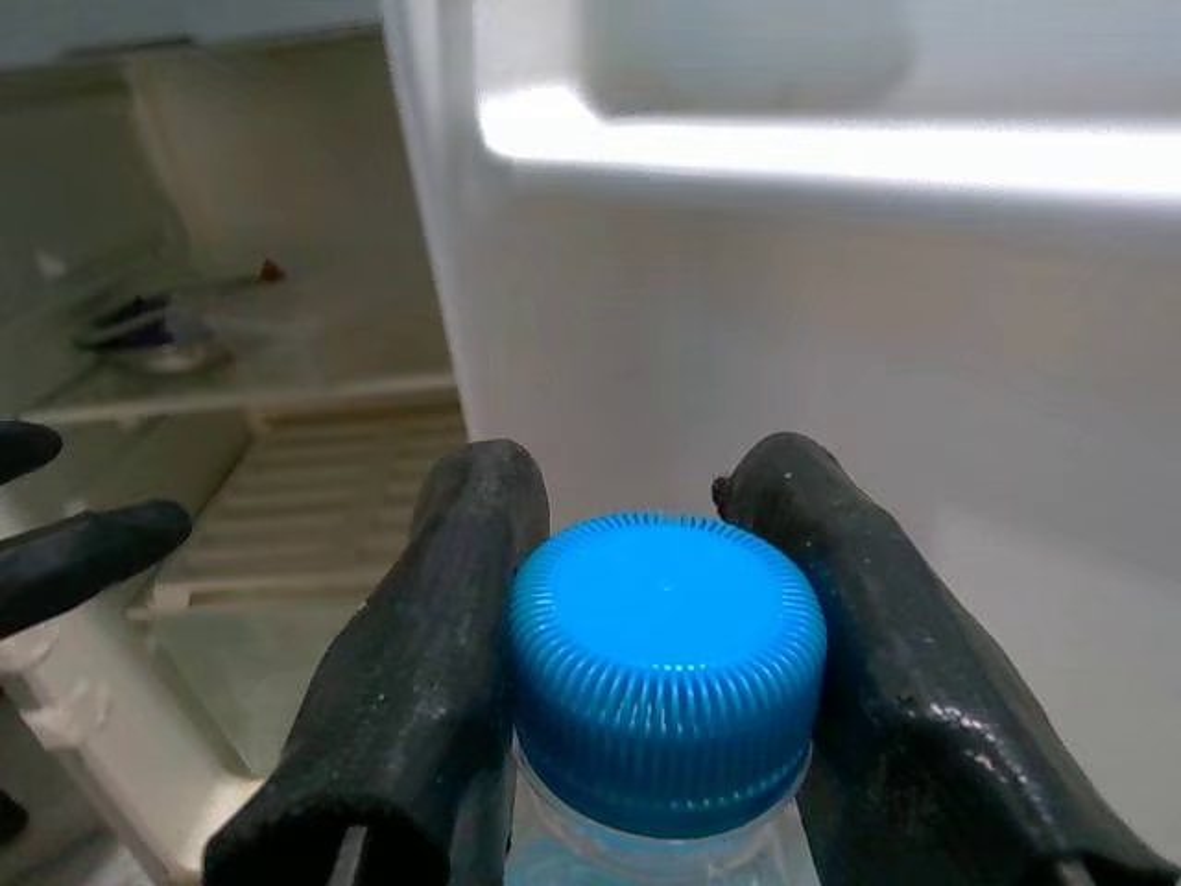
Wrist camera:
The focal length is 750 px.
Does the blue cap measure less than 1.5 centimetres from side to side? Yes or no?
no
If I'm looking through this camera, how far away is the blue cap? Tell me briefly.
Estimated at 6.4 centimetres.
